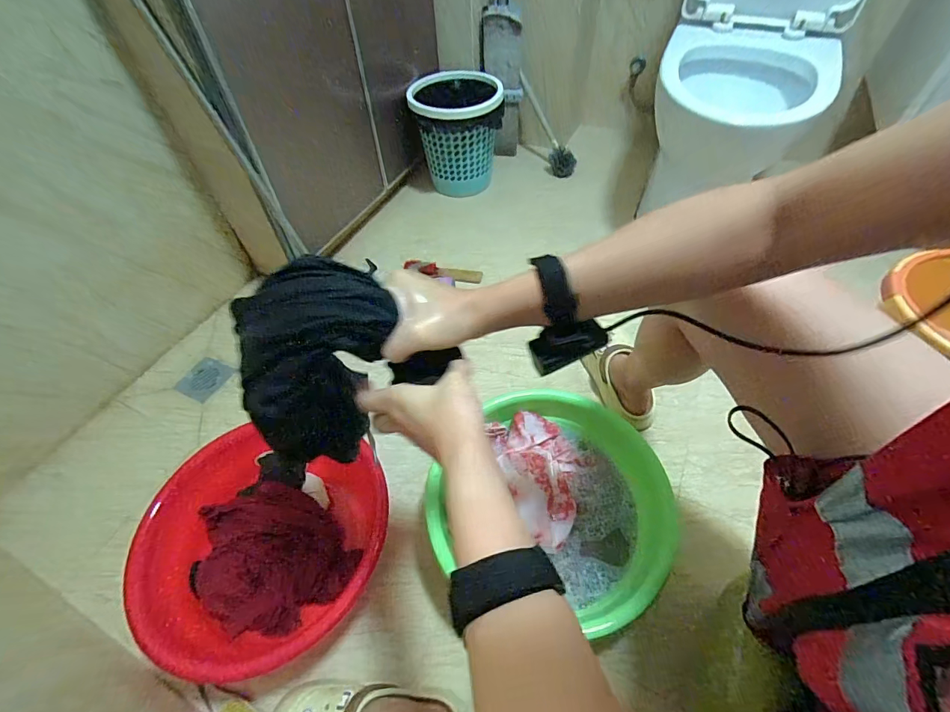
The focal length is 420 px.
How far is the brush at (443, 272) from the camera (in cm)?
110.7
